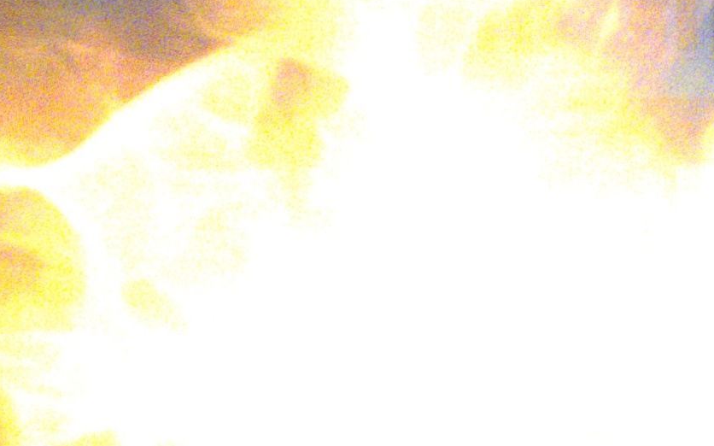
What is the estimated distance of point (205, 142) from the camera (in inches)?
2436

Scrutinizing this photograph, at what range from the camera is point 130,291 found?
57.5 m

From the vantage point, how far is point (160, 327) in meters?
47.7

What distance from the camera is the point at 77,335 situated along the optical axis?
156ft

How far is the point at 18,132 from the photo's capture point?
62758mm

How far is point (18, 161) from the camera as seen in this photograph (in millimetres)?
62977

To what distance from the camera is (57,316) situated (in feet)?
156

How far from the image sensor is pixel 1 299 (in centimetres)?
5796

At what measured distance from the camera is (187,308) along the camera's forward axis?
57277 millimetres
